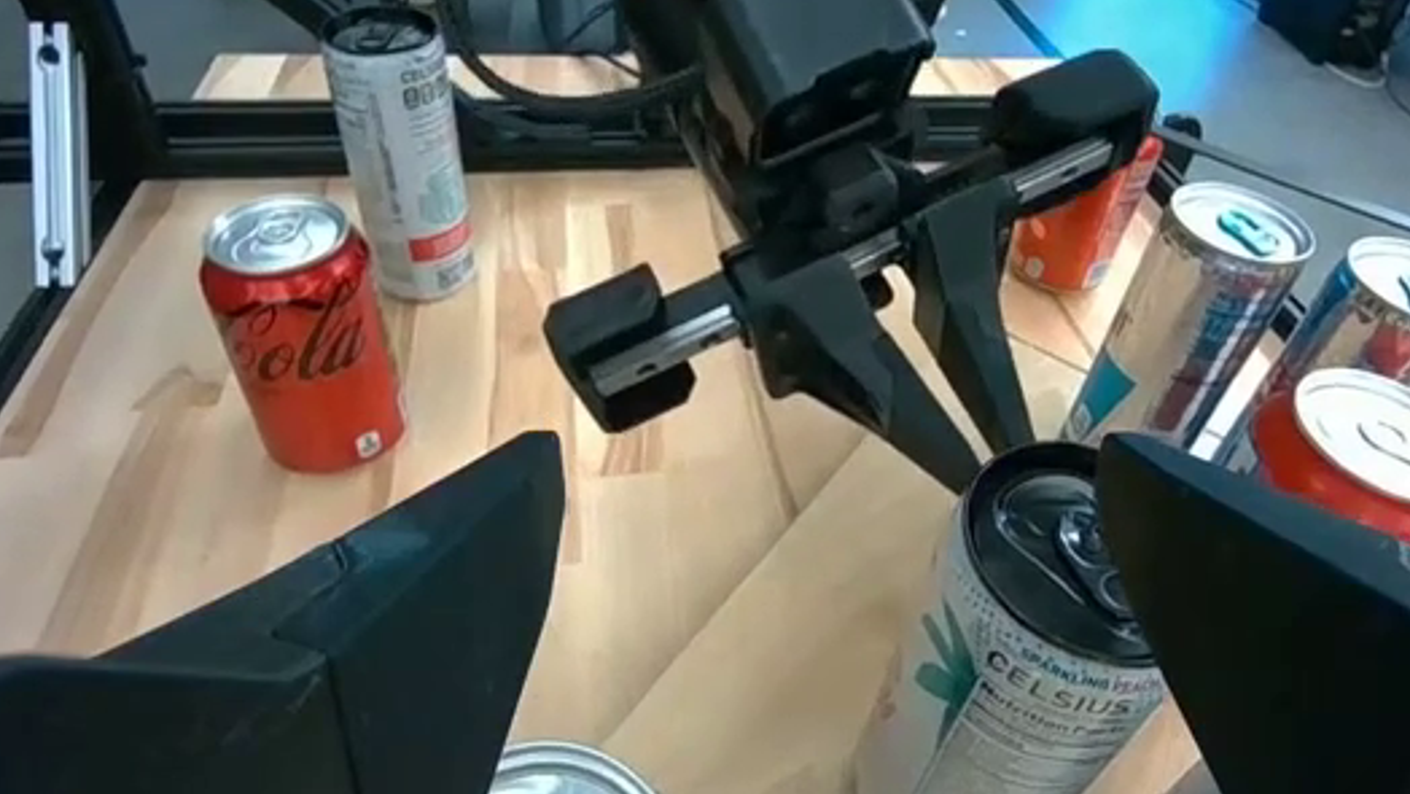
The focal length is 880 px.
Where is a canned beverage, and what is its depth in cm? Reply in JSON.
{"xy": [1233, 243], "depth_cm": 31.3}
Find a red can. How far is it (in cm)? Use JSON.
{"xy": [286, 286], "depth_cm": 34.0}
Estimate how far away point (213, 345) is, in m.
0.468
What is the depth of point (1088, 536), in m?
0.183
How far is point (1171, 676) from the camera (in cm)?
9.1
